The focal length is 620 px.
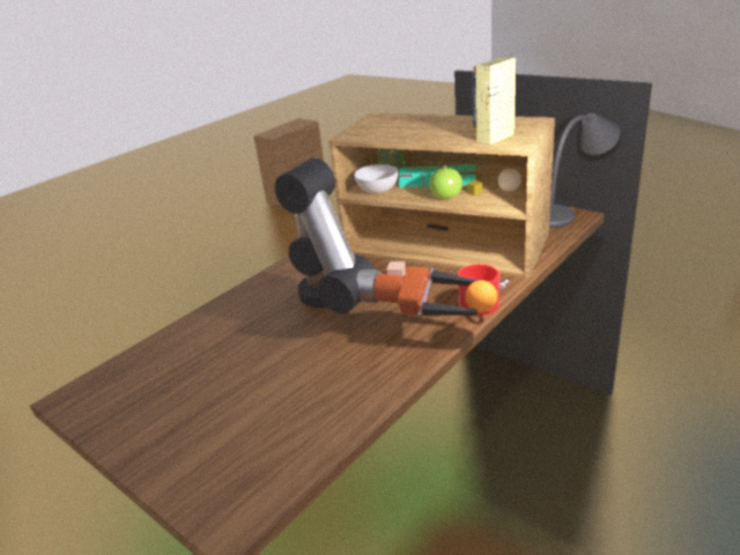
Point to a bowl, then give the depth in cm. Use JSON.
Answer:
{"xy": [375, 175], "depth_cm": 168.0}

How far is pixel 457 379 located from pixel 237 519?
1631 mm

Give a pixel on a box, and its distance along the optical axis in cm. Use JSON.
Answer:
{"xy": [495, 100], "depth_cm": 137.2}

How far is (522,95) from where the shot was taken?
2.025 metres

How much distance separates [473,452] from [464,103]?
1.224 metres

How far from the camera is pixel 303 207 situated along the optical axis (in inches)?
53.32

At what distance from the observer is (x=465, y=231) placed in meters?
1.732

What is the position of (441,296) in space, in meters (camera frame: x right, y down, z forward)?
(0.169, 0.045, 1.473)

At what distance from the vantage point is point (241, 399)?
4.003 ft

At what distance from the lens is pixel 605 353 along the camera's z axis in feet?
7.432

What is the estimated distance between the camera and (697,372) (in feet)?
7.863

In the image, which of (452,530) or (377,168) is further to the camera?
(452,530)

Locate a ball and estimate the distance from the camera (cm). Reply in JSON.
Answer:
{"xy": [509, 179], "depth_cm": 152.0}

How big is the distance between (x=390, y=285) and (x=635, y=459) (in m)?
1.270

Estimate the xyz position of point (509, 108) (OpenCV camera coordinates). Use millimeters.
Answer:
(319, -387, 1415)

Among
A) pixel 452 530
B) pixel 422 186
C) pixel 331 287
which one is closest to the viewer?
pixel 331 287

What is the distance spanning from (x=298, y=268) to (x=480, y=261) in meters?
0.465

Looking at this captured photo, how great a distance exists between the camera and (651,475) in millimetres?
1999

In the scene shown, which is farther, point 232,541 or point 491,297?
point 491,297

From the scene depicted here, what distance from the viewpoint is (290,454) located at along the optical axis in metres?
1.078
